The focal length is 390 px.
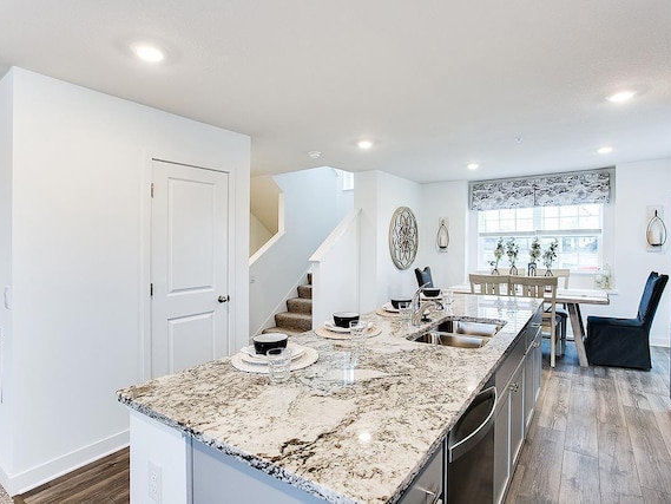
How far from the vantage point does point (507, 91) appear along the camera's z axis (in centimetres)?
249

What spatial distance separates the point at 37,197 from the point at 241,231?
57.0 inches

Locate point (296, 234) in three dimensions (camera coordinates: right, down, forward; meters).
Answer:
(-0.57, -0.26, 5.64)

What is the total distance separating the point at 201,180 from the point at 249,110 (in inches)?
26.1

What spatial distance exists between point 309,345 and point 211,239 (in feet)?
5.61

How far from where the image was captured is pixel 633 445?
2567mm

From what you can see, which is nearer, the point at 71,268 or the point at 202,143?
the point at 71,268

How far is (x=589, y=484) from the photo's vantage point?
216 cm

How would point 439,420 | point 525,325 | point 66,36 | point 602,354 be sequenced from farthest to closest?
1. point 602,354
2. point 525,325
3. point 66,36
4. point 439,420

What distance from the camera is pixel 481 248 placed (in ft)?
20.3

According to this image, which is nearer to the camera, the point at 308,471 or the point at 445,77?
the point at 308,471

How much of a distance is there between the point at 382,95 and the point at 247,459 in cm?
230

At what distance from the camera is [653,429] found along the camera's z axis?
9.13ft

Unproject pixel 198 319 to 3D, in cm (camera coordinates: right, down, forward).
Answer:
(-106, 52, 300)

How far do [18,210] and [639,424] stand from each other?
4308mm

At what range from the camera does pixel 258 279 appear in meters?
4.98

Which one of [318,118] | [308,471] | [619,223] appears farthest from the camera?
[619,223]

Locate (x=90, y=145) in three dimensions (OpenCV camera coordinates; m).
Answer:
(-1.52, -0.66, 2.39)

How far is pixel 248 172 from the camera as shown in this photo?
3427 mm

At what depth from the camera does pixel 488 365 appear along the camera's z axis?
1.43 metres

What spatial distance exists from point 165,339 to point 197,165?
133 cm

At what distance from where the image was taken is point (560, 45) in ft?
6.25

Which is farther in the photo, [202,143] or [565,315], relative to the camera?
[565,315]
